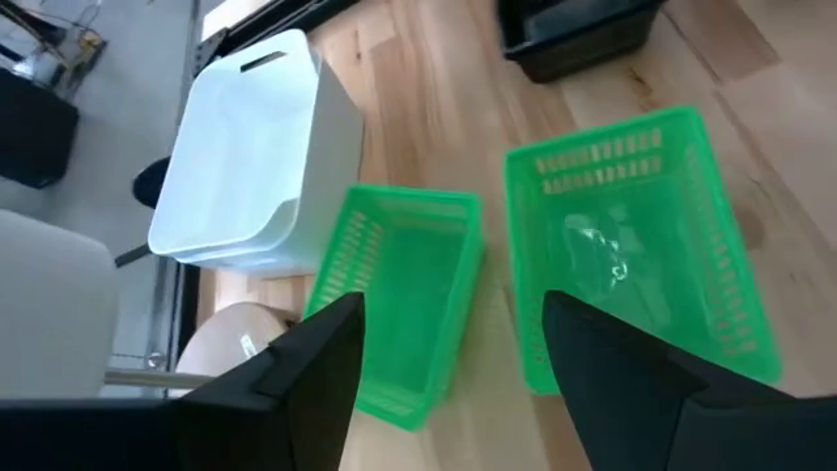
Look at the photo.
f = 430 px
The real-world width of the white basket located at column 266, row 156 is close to 17.6cm.
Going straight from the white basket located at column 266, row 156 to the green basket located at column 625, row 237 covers 38.3cm.
